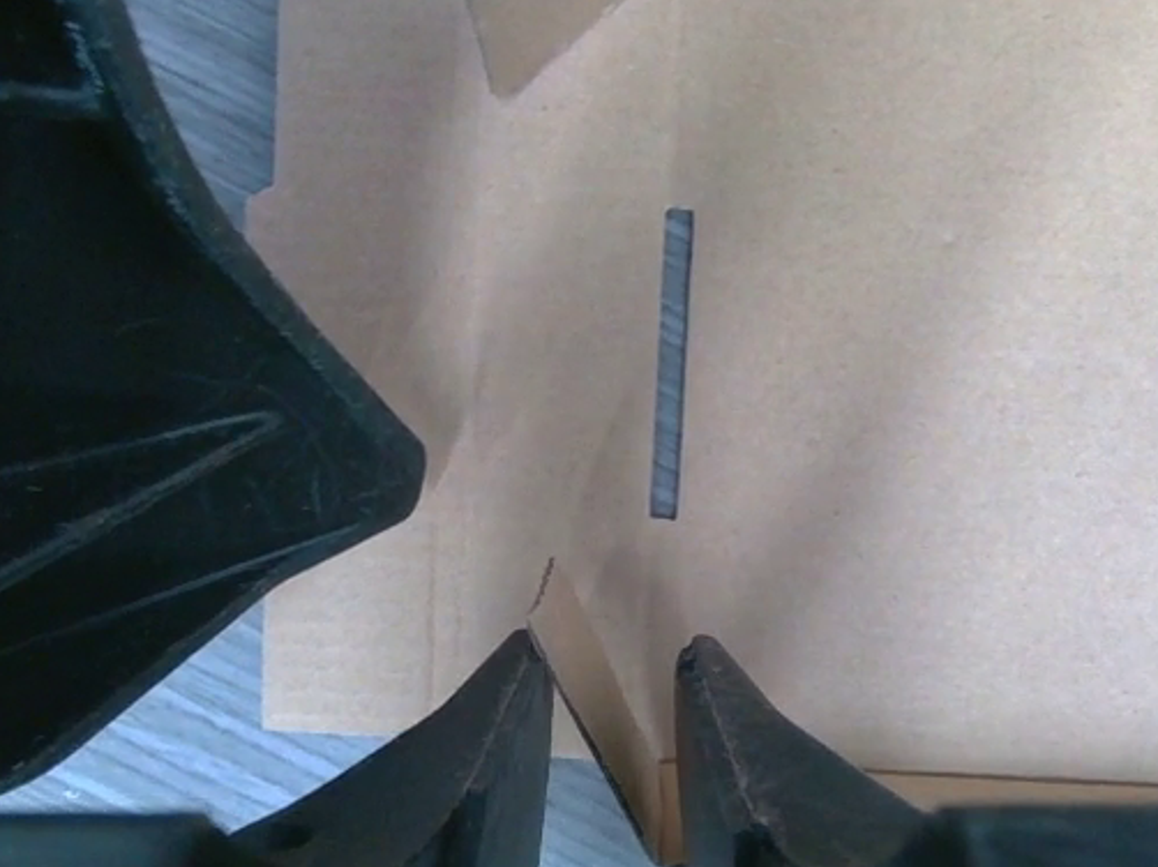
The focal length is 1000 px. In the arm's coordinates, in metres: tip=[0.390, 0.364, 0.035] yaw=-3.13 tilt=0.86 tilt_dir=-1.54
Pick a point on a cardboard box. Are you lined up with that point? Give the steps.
Cardboard box: pixel (1145, 522)
Going straight down, the gripper lands at: (610, 646)
Offset right in the image ≈ 0.086 m
Offset up in the image ≈ 0.020 m
Image right, in the arm's axes = (cos(yaw), sin(yaw)) = (cos(-3.13), sin(-3.13)) = (-1.000, -0.012)
Image up, in the arm's axes = (-sin(yaw), cos(yaw)) = (0.012, -1.000)
Move = offset right · image right + offset up · image up = 0.086 · (-1.000, -0.012) + 0.020 · (0.012, -1.000) = (-0.086, -0.021) m
New position = tip + move = (0.390, 0.364) + (-0.086, -0.021) = (0.304, 0.343) m
Distance to move = √((-0.086)² + (-0.021)²) = 0.089 m
Lined up (within 0.02 m)? 0.089 ≥ 0.02, so no
